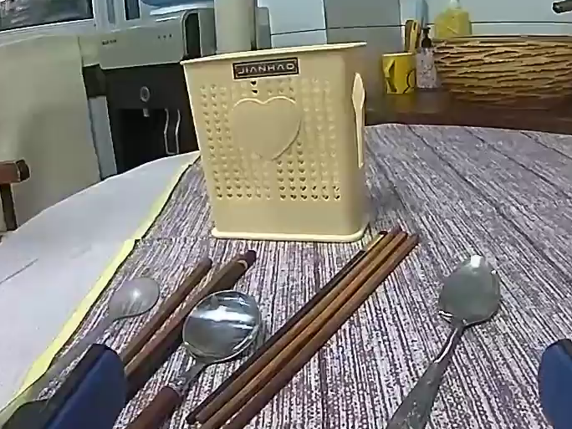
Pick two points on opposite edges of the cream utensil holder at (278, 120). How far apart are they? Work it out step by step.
True size ≈ 13.4 cm
Opposite edges: (199, 144), (363, 142)
Size in pixels = √((363 − 199)² + (144 − 142)²) = 164 px
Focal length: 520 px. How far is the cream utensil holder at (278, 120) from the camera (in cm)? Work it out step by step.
Depth = focal length × true size ÷ size in pixels = 520 × 13.4 ÷ 164 = 42.5 cm
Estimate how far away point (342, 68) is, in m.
0.367
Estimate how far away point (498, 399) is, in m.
0.218
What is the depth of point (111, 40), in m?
1.083
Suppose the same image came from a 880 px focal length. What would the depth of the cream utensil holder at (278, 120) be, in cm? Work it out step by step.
Depth = focal length × true size ÷ size in pixels = 880 × 13.4 ÷ 164 = 71.9 cm
